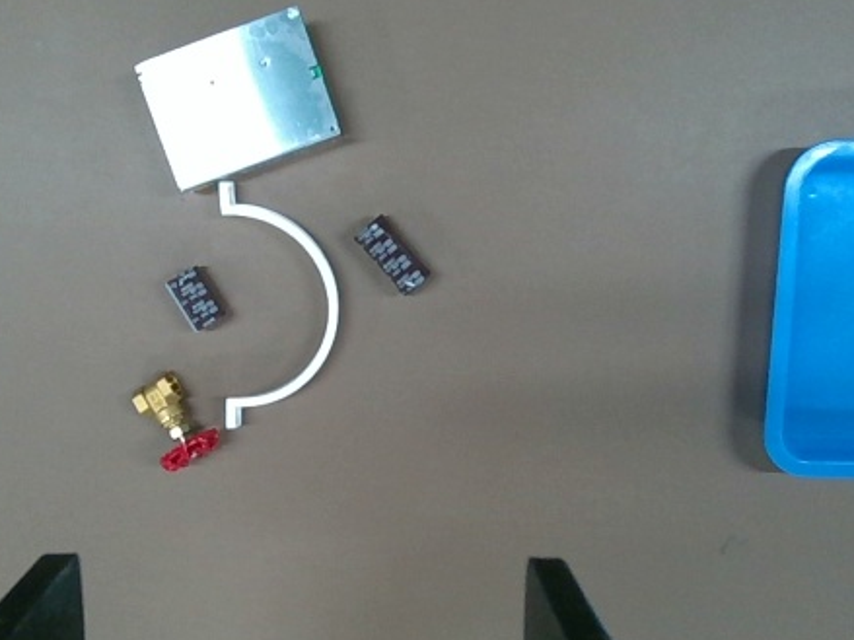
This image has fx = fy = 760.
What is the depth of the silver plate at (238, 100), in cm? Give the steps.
True size ≈ 12.8 cm
Edges: (158, 129), (319, 70)
Size in the image = √((319 − 158)² + (129 − 70)²) = 171 px
Distance from the camera = focal length × true size ÷ size in the image = 760 × 12.8 ÷ 171 = 56.9 cm
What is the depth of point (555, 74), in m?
0.588
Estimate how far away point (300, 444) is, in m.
0.635
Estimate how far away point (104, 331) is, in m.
0.625
